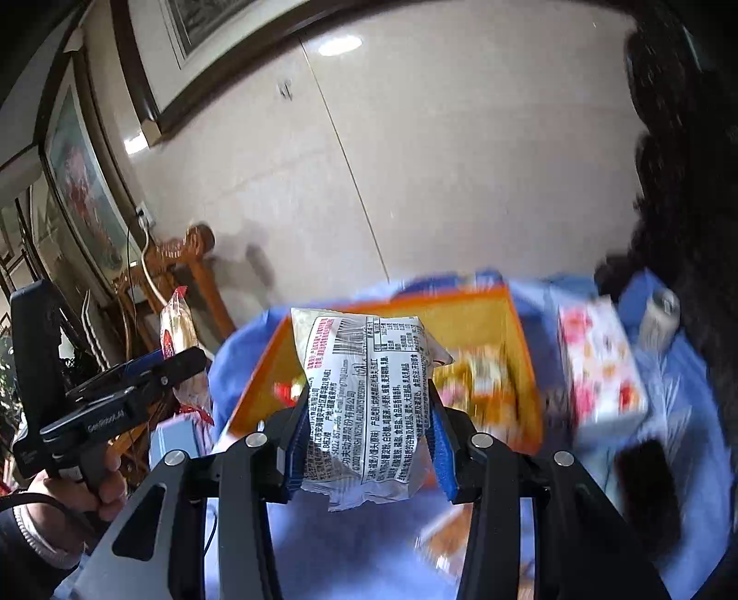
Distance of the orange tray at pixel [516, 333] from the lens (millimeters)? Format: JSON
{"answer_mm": 288}
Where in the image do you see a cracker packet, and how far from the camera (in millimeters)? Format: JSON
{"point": [176, 328], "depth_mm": 171}
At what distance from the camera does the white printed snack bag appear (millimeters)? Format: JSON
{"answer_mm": 100}
